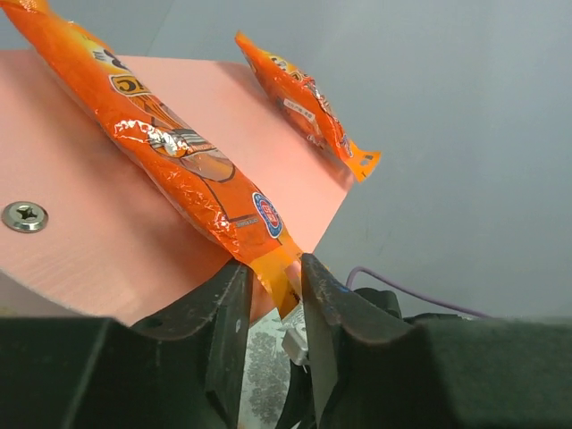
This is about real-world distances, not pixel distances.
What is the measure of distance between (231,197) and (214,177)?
1.2cm

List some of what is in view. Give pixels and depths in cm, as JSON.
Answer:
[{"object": "top board", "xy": [81, 242], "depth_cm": 12.0}, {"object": "orange snack packet", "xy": [180, 152], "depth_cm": 14.5}]

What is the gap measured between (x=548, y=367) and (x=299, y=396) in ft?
1.620

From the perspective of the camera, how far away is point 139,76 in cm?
22.7

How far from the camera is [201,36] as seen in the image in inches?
23.68

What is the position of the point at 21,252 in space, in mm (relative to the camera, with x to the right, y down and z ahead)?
(-79, 11, 106)

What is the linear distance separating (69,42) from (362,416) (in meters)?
0.181

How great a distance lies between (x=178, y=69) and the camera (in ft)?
0.896

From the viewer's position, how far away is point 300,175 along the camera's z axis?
27.8 centimetres

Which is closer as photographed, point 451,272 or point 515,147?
point 515,147

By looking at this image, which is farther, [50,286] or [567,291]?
[567,291]

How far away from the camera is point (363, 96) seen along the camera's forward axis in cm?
59.7

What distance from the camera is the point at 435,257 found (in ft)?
2.370

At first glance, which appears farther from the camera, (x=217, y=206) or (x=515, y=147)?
(x=515, y=147)

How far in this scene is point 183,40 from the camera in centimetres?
61.0

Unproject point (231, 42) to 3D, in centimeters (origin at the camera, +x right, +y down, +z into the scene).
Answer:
(-8.1, -30.0, 59.7)

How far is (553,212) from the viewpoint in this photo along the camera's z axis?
2.059ft

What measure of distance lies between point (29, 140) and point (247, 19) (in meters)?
0.534
